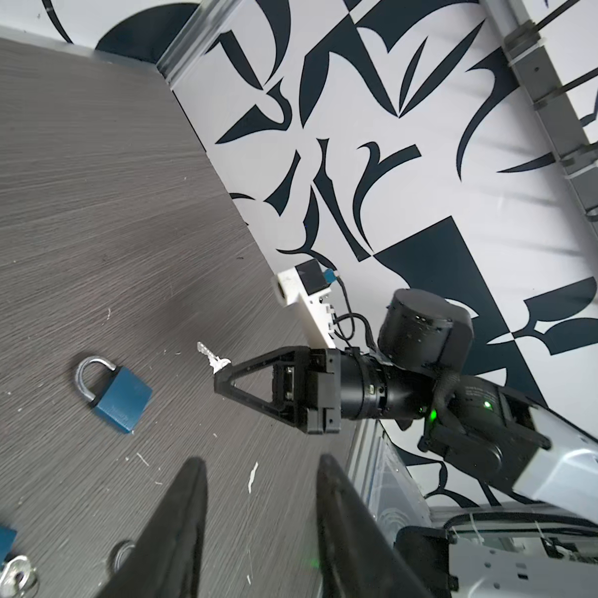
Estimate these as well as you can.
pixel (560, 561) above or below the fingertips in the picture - below
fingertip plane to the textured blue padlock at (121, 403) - 16.8cm
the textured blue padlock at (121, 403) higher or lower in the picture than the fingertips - higher
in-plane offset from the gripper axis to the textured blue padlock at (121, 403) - left 12.2cm, then down 13.9cm
